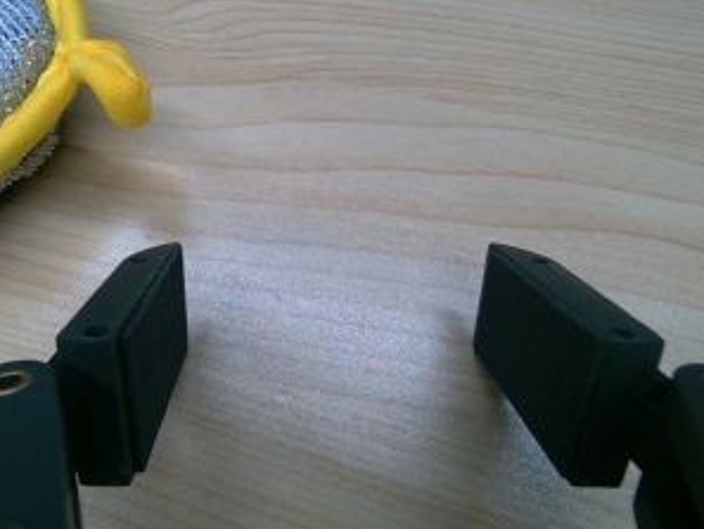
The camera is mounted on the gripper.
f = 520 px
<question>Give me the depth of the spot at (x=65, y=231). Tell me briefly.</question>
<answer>Maybe 0.117 m.</answer>
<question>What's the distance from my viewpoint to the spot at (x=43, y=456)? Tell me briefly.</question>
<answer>The camera is 0.048 m from the spot at (x=43, y=456).</answer>
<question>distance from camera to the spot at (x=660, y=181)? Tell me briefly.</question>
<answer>It's about 0.143 m away.</answer>
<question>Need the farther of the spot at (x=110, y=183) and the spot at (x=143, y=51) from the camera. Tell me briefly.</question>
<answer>It would be the spot at (x=143, y=51).</answer>
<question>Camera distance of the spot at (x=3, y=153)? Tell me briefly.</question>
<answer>0.096 m, roughly.</answer>
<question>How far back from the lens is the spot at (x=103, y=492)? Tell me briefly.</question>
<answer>Estimated at 0.093 m.</answer>
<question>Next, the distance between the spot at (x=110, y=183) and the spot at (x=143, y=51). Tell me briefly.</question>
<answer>I get 0.048 m.</answer>
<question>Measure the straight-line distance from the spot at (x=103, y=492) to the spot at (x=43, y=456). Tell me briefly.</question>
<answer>That's roughly 0.054 m.</answer>
